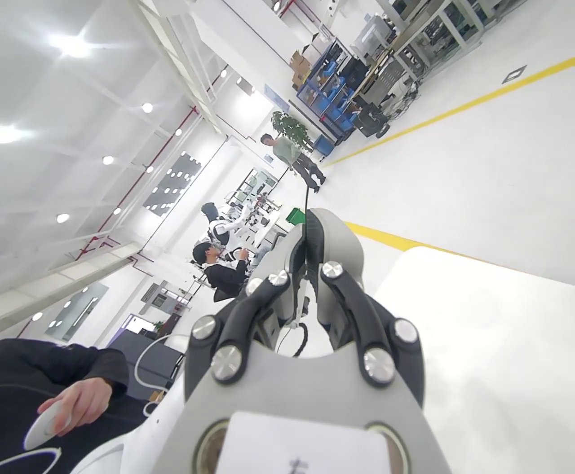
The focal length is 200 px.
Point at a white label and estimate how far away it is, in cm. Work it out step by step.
Position in the image: (306, 449)
Endpoints: (224, 443), (388, 443)
Apparent span = 388 − 224 = 164 px
Physical span ≈ 3.7 cm
Depth = focal length × physical span ÷ apparent span = 200 × 3.7 ÷ 164 = 4.5 cm
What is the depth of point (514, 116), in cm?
136.7
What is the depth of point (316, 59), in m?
4.132
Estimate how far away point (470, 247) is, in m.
1.074
